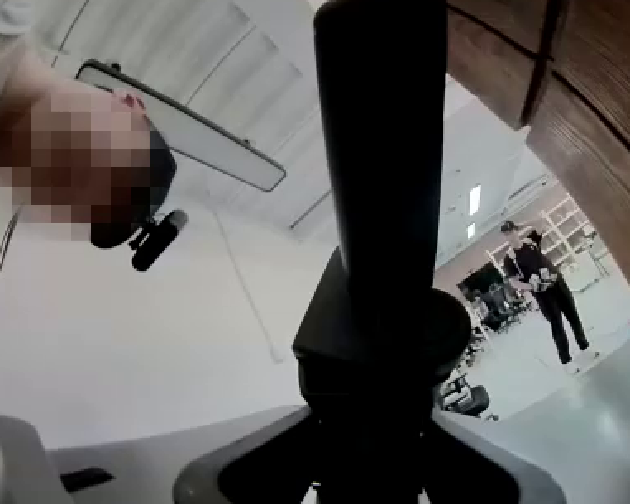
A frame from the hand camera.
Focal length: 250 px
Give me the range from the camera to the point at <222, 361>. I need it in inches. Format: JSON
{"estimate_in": 45.6}
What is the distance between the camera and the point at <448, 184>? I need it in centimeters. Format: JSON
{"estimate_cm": 322.7}
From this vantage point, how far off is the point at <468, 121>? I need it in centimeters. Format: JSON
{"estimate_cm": 207.9}
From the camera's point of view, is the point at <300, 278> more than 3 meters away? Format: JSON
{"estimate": false}
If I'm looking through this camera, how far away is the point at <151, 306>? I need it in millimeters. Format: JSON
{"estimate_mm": 1096}
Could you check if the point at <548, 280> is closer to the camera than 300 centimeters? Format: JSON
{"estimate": true}
